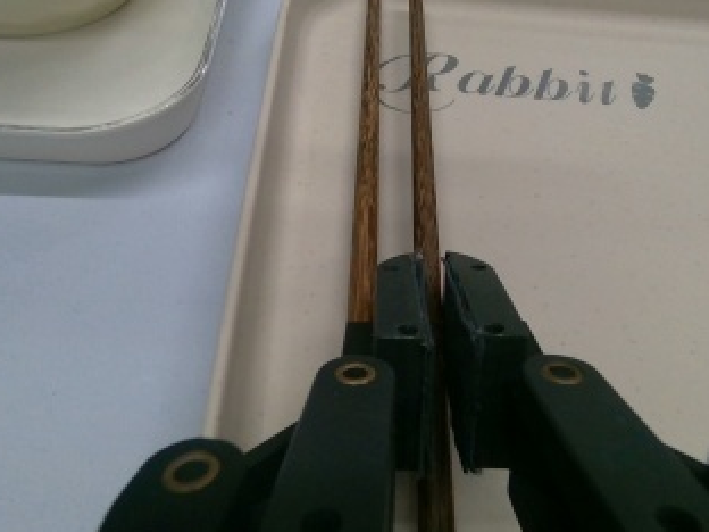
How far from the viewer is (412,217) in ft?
0.414

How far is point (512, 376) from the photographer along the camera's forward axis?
0.249ft

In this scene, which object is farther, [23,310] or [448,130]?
[448,130]

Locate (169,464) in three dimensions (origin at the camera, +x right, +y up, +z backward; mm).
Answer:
(-22, -24, -59)

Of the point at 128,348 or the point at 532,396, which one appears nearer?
the point at 532,396

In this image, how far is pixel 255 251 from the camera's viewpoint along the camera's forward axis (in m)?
0.119

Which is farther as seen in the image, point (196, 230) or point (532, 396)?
point (196, 230)

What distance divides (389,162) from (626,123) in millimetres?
83

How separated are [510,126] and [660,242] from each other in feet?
0.185

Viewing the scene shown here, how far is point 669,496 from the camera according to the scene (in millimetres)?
48

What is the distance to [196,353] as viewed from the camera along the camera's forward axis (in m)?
0.112

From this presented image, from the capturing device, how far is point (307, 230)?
12.9cm

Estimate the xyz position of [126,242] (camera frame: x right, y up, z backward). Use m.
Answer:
(-0.057, 0.006, -0.127)

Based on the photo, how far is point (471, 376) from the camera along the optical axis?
78mm

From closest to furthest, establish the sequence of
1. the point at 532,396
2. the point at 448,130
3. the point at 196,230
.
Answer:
the point at 532,396, the point at 196,230, the point at 448,130

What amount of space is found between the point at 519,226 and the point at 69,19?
14.9 centimetres

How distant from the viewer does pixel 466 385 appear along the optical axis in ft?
0.264

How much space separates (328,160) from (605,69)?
11.0cm

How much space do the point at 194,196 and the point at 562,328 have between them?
0.102 metres

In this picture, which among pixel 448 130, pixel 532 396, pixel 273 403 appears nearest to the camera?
pixel 532 396

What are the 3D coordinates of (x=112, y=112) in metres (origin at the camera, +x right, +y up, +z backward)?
(-0.071, 0.045, -0.148)

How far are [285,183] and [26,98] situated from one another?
0.083 metres

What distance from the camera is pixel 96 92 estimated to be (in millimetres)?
152
